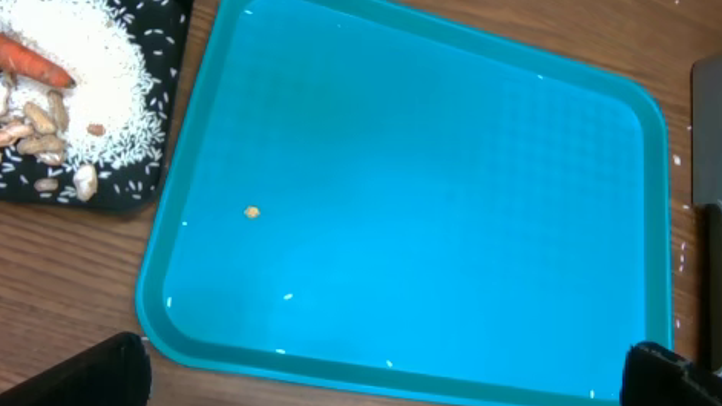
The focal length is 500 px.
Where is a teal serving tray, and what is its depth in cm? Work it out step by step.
Location: (408, 247)
Opposite edges: (176, 149), (670, 295)
Span in pixels = √((670 − 176)² + (295 − 149)²) = 515 px
Actual span ≈ 41.2 cm
Distance from the camera = focal length × actual span / span in pixels = 500 × 41.2 / 515 = 40.0 cm
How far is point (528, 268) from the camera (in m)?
0.402
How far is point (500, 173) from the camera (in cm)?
41.8
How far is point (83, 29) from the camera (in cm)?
34.8
